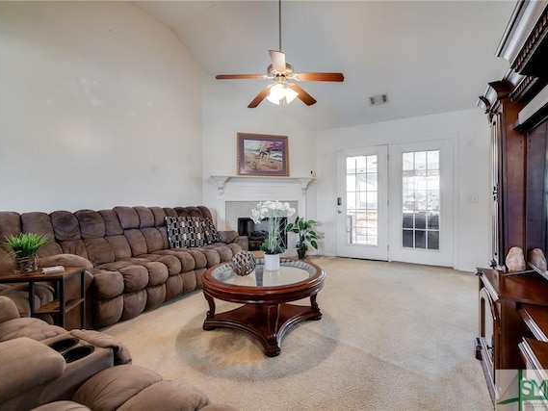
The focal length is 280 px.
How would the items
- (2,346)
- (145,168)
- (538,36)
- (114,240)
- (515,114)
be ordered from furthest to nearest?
(145,168) → (114,240) → (515,114) → (538,36) → (2,346)

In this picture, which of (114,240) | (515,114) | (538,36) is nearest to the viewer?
(538,36)

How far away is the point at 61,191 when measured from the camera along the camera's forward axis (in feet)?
10.1

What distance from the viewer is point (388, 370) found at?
5.69ft

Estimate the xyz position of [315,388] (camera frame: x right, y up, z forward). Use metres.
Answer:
(0.24, -1.03, 1.59)

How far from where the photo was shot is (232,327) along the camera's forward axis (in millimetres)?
2240

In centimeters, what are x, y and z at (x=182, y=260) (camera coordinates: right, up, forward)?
(-98, -59, 308)

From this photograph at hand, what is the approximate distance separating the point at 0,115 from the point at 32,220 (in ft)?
3.24

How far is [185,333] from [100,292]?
2.54ft

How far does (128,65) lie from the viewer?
12.0 feet

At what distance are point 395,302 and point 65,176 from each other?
3.68 m

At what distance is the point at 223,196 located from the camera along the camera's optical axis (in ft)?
15.5

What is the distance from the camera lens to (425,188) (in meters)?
4.27

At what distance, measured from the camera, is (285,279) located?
2252 mm

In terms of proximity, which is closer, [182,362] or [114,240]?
[182,362]

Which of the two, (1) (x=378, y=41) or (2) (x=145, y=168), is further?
(2) (x=145, y=168)

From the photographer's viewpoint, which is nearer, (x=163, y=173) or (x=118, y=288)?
(x=118, y=288)

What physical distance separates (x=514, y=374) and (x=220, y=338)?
1.81 metres

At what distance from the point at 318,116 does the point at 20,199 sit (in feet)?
13.4

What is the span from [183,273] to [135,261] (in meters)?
0.49

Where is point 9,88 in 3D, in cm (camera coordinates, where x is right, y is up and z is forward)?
(-241, 107, 269)

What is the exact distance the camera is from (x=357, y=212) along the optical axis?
4.94m

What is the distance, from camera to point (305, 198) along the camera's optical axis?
5256 millimetres
